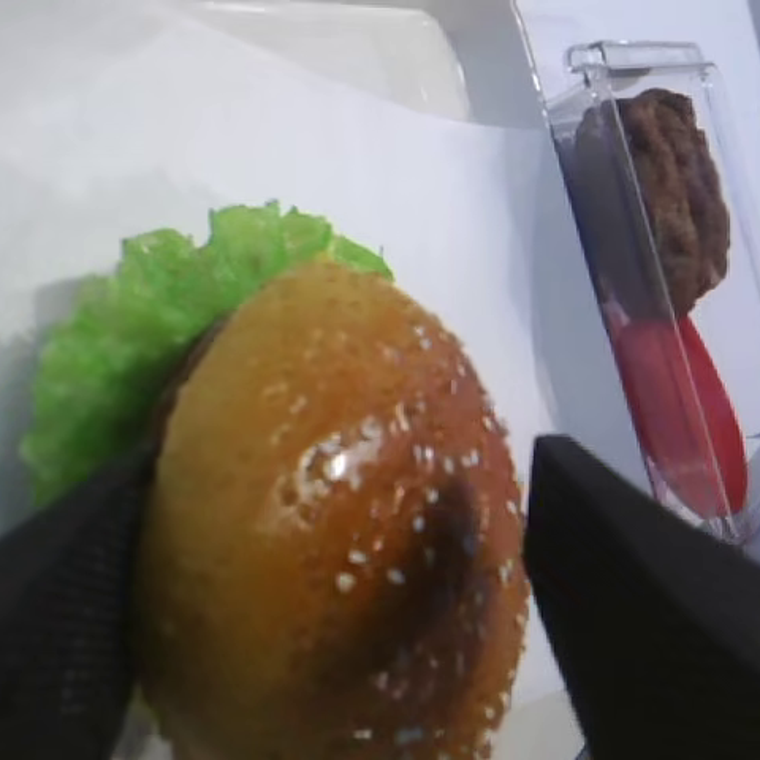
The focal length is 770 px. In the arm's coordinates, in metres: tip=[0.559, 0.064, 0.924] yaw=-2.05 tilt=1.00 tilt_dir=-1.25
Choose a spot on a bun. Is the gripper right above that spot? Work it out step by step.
Bun: at (341, 540)
Where the gripper would land: (349, 522)
Error right in the image ≈ -0.018 m
Error up in the image ≈ -0.004 m
Image right, in the arm's axes = (cos(yaw), sin(yaw)) = (cos(-2.05), sin(-2.05)) = (-0.461, -0.887)
Image up, in the arm's axes = (-sin(yaw), cos(yaw)) = (0.887, -0.461)
Move = error right × image right + error up × image up = -0.018 × (-0.461, -0.887) + (-0.004) × (0.887, -0.461) = (0.005, 0.018) m
New position = tip + move = (0.559, 0.064) + (0.005, 0.018) = (0.564, 0.082) m
Length of the move = √(0.005² + 0.018²) = 0.019 m
Lined up (within 0.02 m)? 0.019 < 0.02, so yes
